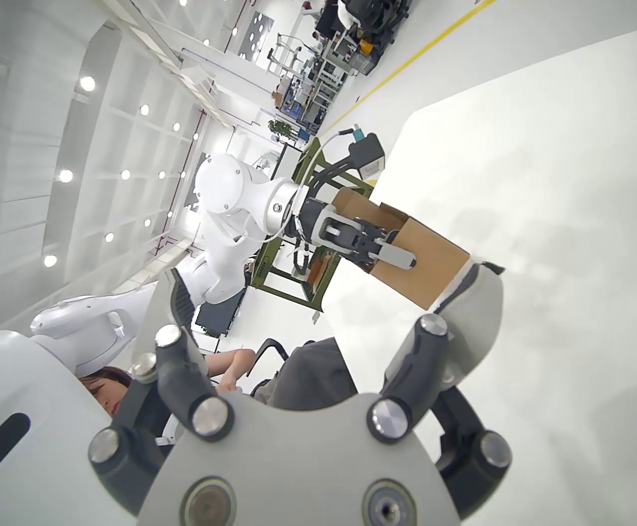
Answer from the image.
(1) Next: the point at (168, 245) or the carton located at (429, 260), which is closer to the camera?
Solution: The carton located at (429, 260), it seems.
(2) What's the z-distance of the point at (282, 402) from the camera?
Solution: Approximately 0.68 metres.
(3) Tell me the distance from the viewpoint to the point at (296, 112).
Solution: 4.81 metres.
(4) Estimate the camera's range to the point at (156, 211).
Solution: 5.92 metres from the camera.
